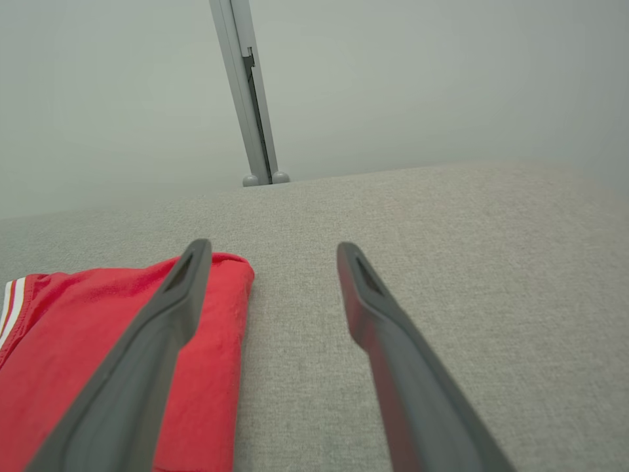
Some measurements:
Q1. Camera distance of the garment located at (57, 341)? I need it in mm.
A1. Around 202 mm.

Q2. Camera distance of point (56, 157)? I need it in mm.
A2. Around 703 mm.

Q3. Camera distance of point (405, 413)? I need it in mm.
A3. Around 63 mm.

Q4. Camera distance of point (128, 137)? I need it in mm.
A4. Around 676 mm.

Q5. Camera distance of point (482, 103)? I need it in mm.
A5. Around 640 mm.

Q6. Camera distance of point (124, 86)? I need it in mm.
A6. Around 612 mm.

